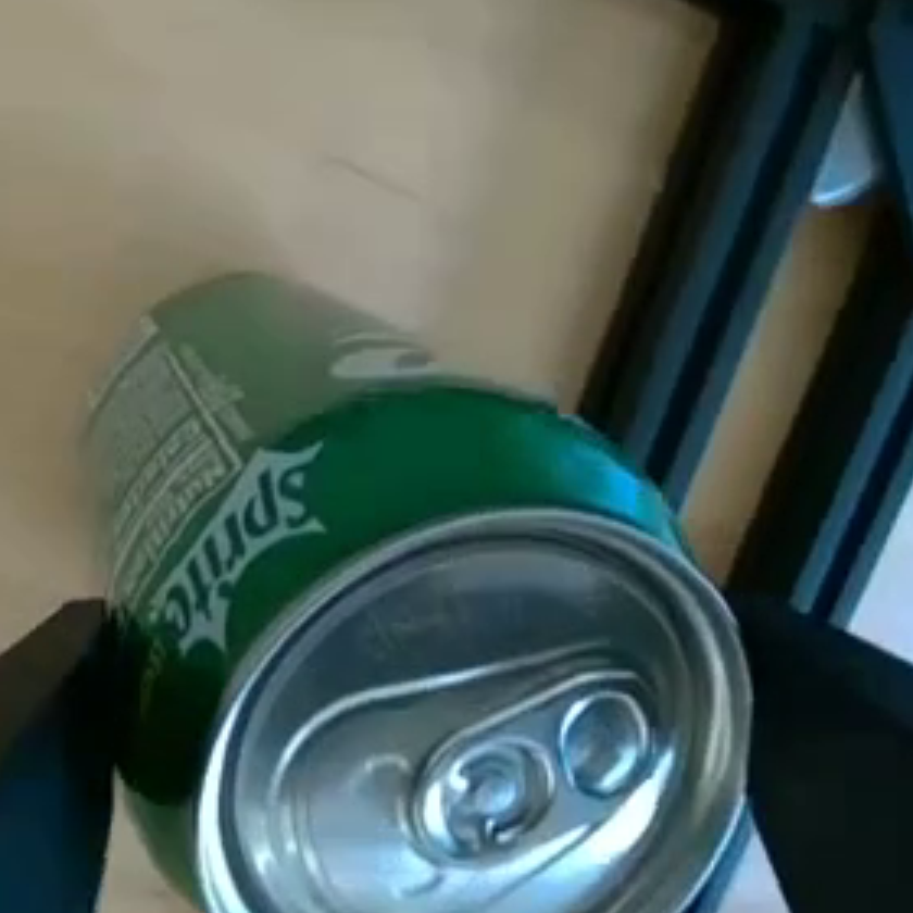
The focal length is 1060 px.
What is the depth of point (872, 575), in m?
0.251
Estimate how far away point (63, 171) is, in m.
0.186
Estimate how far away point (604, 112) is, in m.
0.207
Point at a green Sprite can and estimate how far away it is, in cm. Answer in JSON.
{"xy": [262, 513], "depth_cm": 10.2}
